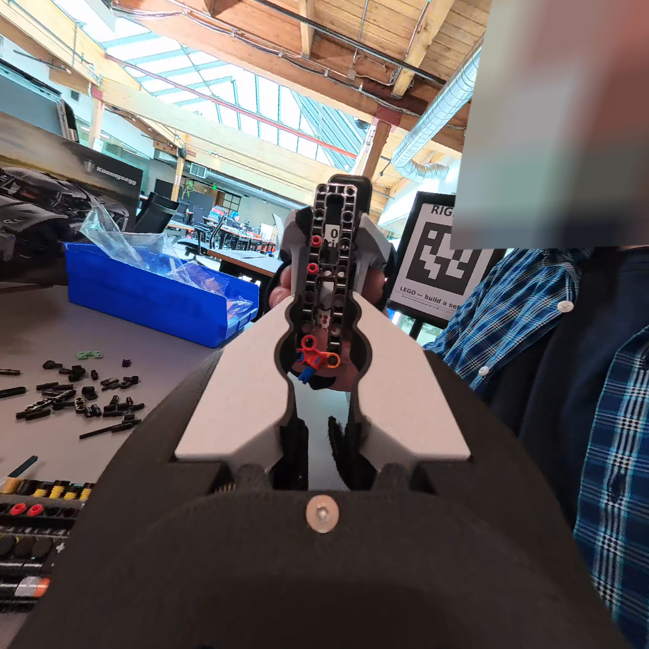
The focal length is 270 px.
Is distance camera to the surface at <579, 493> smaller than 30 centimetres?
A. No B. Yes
B. Yes

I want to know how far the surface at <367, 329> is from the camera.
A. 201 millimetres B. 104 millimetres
B. 104 millimetres

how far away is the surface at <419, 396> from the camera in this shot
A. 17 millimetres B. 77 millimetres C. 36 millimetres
B. 77 millimetres

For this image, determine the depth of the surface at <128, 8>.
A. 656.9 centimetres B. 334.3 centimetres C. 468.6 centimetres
B. 334.3 centimetres

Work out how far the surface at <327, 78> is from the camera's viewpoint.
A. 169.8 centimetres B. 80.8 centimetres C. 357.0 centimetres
C. 357.0 centimetres

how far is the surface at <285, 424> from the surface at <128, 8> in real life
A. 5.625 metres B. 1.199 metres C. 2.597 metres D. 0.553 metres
A. 5.625 metres

